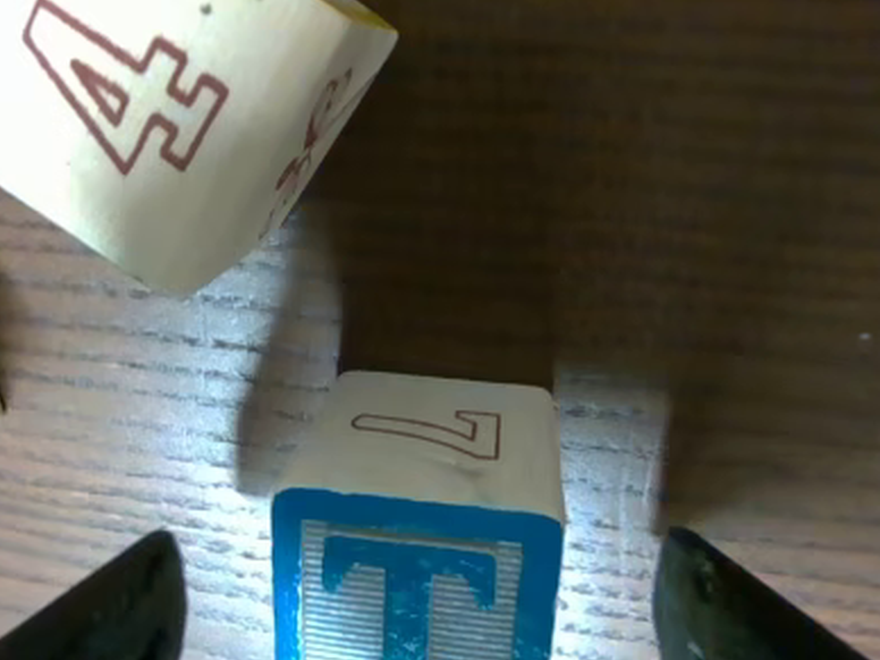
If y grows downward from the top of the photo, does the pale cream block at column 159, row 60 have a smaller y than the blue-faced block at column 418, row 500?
yes
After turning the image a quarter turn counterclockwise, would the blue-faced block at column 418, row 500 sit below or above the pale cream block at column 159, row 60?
above
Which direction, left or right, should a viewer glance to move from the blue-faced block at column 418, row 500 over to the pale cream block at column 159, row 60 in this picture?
left
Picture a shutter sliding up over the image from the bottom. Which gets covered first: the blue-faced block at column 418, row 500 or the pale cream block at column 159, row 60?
the blue-faced block
